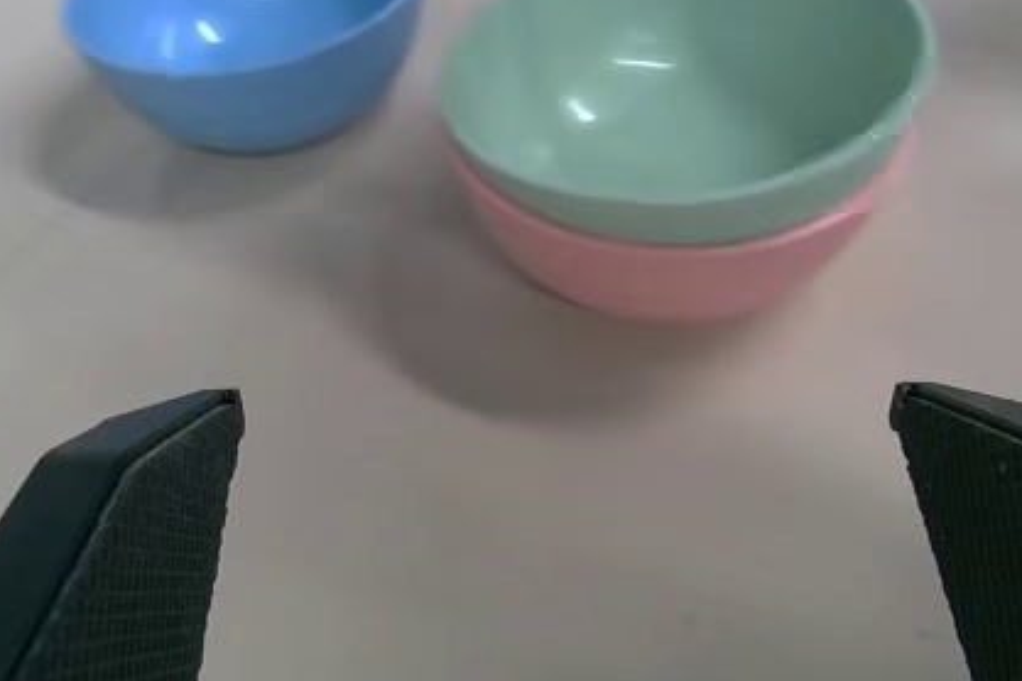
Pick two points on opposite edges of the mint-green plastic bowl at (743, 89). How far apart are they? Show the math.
Physical span ≈ 13.1 cm
Opposite edges: (442, 89), (925, 89)
Span in pixels = 925 − 442 = 483 px
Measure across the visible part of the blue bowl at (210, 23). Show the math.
Physical span ≈ 13.3 cm
Opposite edges: (64, 23), (415, 23)
Span in pixels = 415 − 64 = 351 px
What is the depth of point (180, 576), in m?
0.082
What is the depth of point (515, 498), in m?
0.255
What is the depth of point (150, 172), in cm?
36.6
